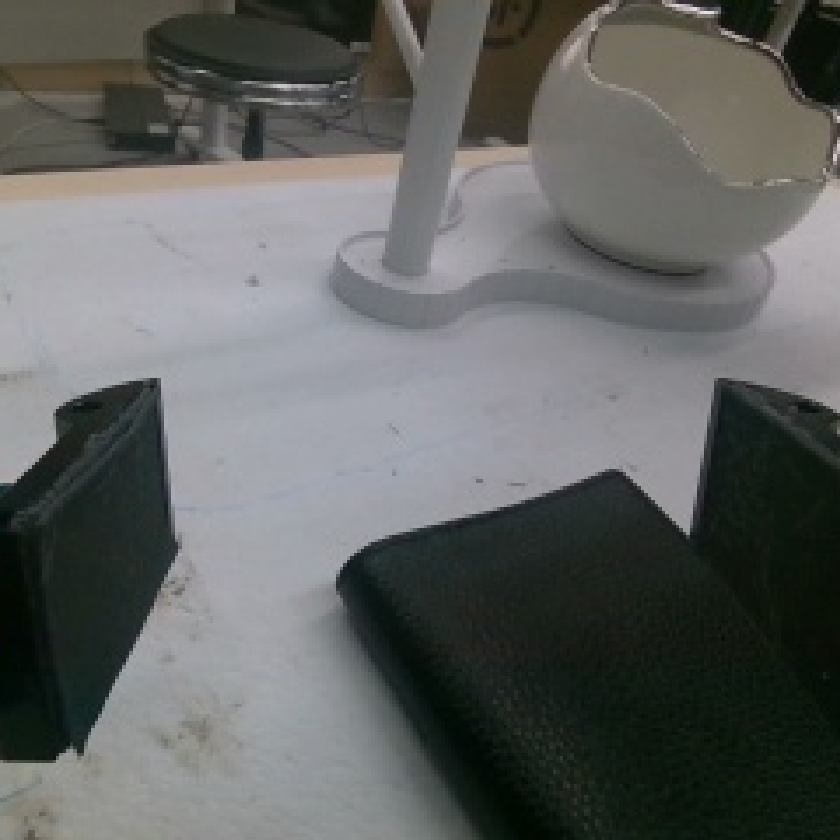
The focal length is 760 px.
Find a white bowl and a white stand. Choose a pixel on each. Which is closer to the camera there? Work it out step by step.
White bowl: at (684, 145), depth ~ 29.9 cm
White stand: at (512, 257), depth ~ 34.9 cm
Depths: 29.9 < 34.9
Closer: white bowl
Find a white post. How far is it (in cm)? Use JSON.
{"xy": [442, 127], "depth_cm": 28.2}
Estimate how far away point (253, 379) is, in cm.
26.4
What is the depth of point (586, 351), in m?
0.32
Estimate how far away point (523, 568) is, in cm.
18.7
